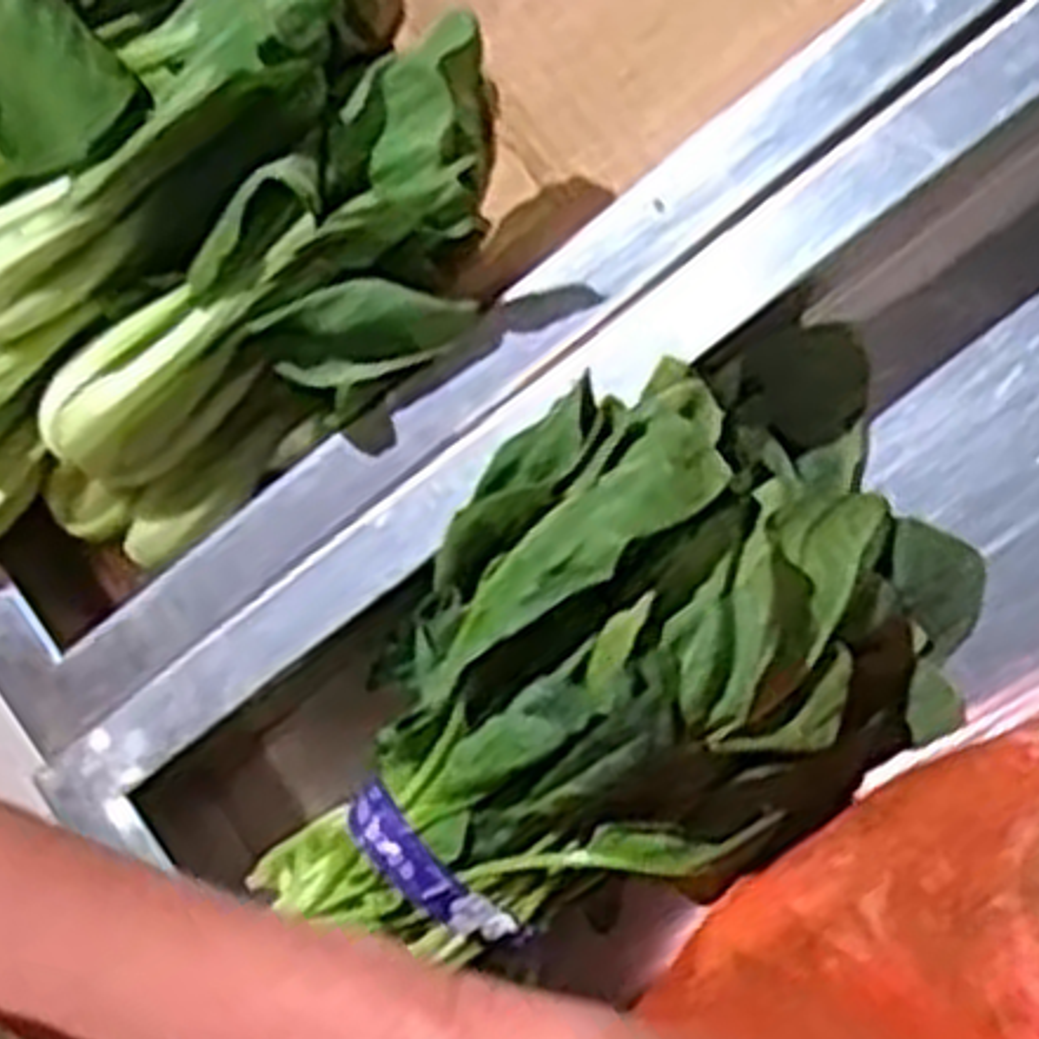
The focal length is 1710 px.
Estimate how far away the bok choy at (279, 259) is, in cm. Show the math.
Edge pixels: (50, 453), (482, 60)
Actual size: about 18.6 cm
Size in the image = sqrt((482 - 50)^2 + (453 - 60)^2) = 584 px
Distance = focal length * actual size / size in the image = 1710 * 18.6 / 584 = 54.5 cm
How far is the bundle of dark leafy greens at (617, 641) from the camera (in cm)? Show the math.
Edge pixels: (248, 887), (868, 447)
Actual size: about 24.2 cm
Size in the image = sqrt((868 - 248)^2 + (887 - 447)^2) = 760 px
Distance = focal length * actual size / size in the image = 1710 * 24.2 / 760 = 54.5 cm
